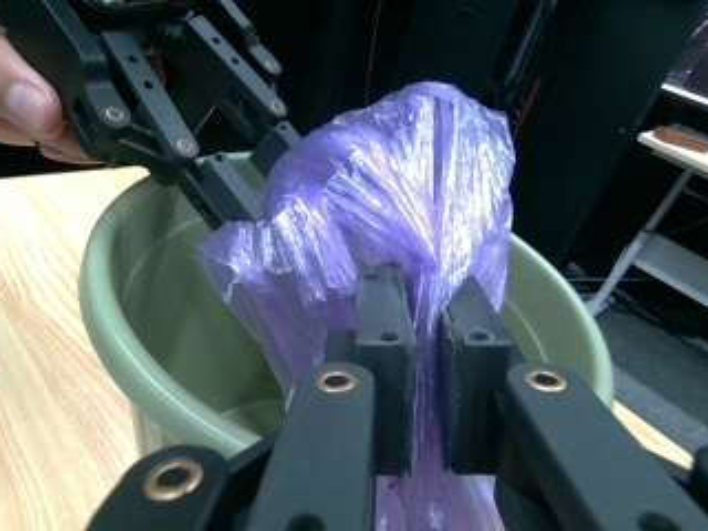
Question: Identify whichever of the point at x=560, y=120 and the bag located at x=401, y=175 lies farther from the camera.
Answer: The point at x=560, y=120.

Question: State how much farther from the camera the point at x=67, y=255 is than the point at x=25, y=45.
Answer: 28.9 cm.

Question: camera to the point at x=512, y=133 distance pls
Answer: 200.6 cm.

